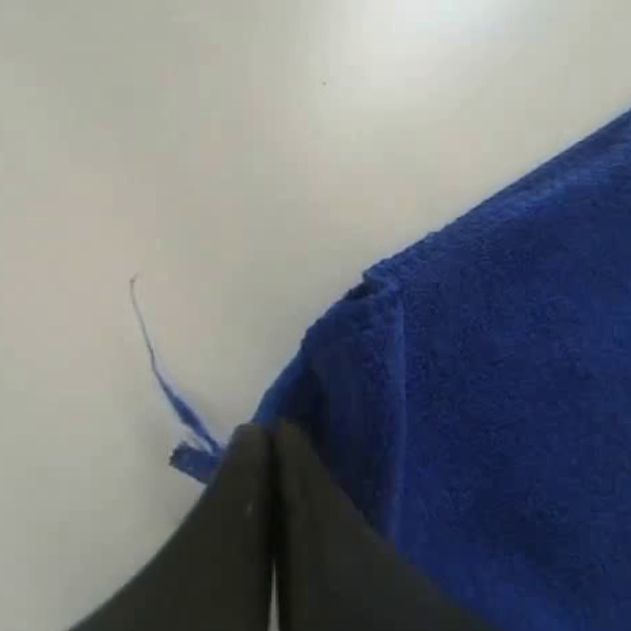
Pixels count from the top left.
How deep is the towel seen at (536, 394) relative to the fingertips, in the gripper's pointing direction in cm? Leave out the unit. 4.3
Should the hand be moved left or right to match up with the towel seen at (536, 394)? right
